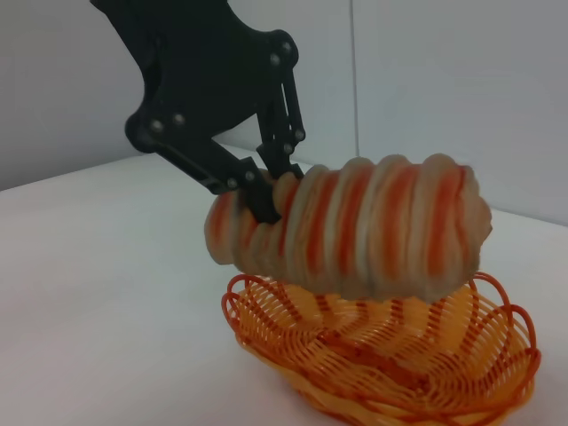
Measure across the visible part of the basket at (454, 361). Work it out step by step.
Real size ≈ 14.7 cm
Edges: (249, 351), (536, 348)
Apparent size = √((536 − 249)² + (351 − 348)²) = 287 px
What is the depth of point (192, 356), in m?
0.366
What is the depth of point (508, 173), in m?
0.523
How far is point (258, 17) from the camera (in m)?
0.780
